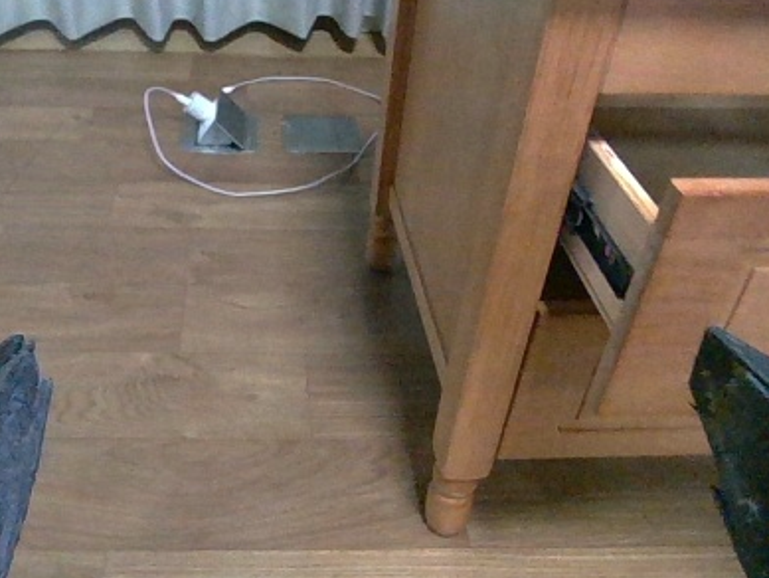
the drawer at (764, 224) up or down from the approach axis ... down
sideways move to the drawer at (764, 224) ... right 200 millimeters
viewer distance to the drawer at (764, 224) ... 338 millimeters
